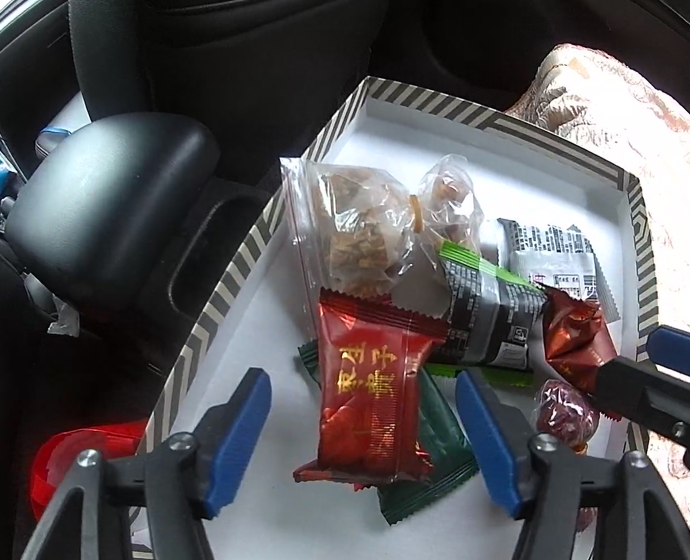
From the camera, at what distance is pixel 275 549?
0.12 m

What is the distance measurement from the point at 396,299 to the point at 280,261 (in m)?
0.07

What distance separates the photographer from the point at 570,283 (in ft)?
0.53

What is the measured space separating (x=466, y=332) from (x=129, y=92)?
274mm

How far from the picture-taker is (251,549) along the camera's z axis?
124 mm

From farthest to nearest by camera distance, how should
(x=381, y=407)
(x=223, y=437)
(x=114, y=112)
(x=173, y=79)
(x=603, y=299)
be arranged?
(x=114, y=112) > (x=173, y=79) > (x=603, y=299) > (x=381, y=407) > (x=223, y=437)

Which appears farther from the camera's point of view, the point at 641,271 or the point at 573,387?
the point at 641,271

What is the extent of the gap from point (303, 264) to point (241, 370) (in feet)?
0.21

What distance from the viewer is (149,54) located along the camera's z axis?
0.16 meters

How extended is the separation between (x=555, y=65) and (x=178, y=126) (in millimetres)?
472

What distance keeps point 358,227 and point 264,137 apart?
0.17 metres

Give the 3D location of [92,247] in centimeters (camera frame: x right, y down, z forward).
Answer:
(-14.0, -1.8, 15.1)

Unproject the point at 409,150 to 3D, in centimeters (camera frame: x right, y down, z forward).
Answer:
(4.6, -9.3, 23.1)

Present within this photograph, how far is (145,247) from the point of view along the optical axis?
6.59 inches

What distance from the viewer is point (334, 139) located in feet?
0.69

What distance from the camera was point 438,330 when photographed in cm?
12.9

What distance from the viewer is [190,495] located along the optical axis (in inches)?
2.29

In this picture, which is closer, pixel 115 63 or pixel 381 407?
pixel 381 407

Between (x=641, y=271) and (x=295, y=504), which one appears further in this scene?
(x=641, y=271)

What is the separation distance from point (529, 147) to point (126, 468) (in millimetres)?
281

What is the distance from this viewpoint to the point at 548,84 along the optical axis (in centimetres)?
33.2

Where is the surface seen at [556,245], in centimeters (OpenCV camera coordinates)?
(12.1, -2.0, 16.9)

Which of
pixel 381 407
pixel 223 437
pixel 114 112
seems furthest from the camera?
pixel 114 112
